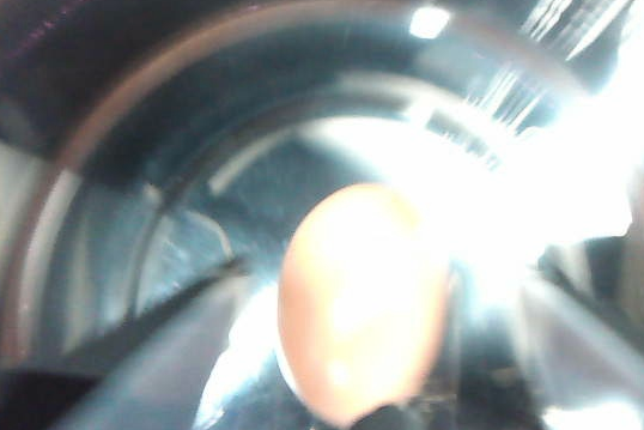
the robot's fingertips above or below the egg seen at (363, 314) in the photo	above
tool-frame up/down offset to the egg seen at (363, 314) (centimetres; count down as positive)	2.2
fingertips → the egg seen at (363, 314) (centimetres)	2.5
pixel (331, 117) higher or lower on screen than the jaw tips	higher
